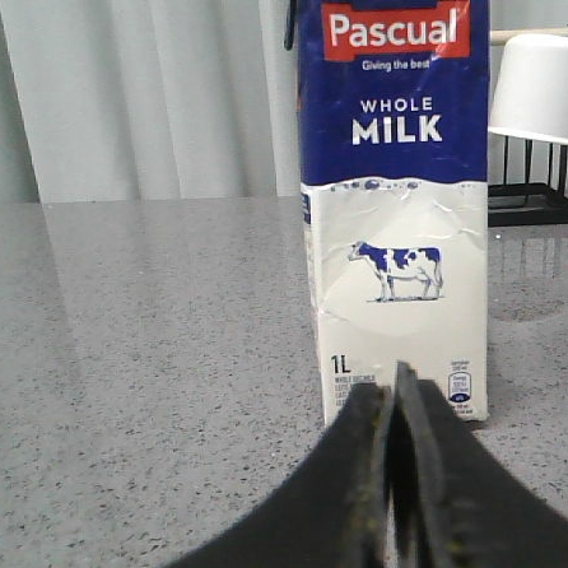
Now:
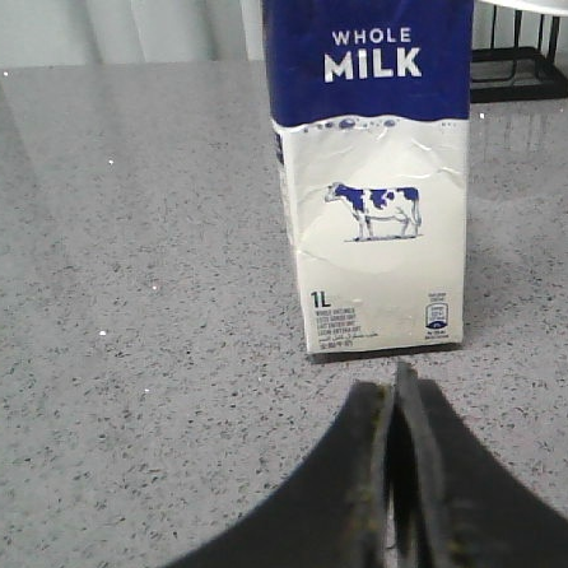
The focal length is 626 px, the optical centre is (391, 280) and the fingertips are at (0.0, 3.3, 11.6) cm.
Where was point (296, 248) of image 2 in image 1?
[318, 310]
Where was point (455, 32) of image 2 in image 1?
[473, 102]
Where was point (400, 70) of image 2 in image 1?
[422, 135]
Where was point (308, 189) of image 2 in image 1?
[333, 247]
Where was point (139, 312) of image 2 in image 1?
[154, 395]
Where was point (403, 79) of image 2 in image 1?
[424, 144]
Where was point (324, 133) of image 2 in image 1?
[350, 192]
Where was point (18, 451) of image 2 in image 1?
[13, 519]
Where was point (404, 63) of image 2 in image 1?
[426, 129]
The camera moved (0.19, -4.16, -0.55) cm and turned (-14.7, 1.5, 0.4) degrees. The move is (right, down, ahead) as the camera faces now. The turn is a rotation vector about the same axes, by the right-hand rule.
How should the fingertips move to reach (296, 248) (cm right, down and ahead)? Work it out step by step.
In image 1: (318, 310)
Lens distortion: small
Corrected for the turn = (318, 310) rotated by (14.7, -1.5, -0.4) degrees = (299, 148)
Disparity in y = 148 - 248 = -100 px
Pixels from centre = 148 - 280 = -132 px
Depth = (focal length * move down - pixels from centre * move ahead) / disparity = (626 * (-4.16) - (-132) * (-0.55)) / (-100) = (-2604.16 - 72.6) / (-100) = -2676.76 / (-100) = 26.8 cm
Right of the camera = (x - centre x) * depth / focal length = (296 - 391) * 26.8 / 626 = -4.1 cm
Down from the camera = (y - centre y) * depth / focal length = (248 - 280) * 26.8 / 626 = -1.4 cm
Offset = (right, down, depth) - fingertips = (-4.1, -1.4, 26.8) - (0.0, 3.3, 11.6) = (-4.1, -4.7, 15.2) cm
Would closing now pinch that exact spot? no
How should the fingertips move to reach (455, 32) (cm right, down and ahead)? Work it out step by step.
In image 1: (473, 102)
Lens distortion: small
Corrected for the turn = (473, 102) rotated by (14.7, -1.5, -0.4) degrees = (463, -89)
Disparity in y = -89 - 32 = -121 px
Pixels from centre = -89 - 280 = -369 px
Depth = (focal length * move down - pixels from centre * move ahead) / disparity = (626 * (-4.16) - (-369) * (-0.55)) / (-121) = (-2604.16 - 202.95) / (-121) = -2807.11 / (-121) = 23.2 cm
Right of the camera = (x - centre x) * depth / focal length = (455 - 391) * 23.2 / 626 = 2.4 cm
Down from the camera = (y - centre y) * depth / focal length = (32 - 280) * 23.2 / 626 = -9.2 cm
Offset = (right, down, depth) - fingertips = (2.4, -9.2, 23.2) - (0.0, 3.3, 11.6) = (2.4, -12.5, 11.6) cm
Would closing now pinch that exact spot? no
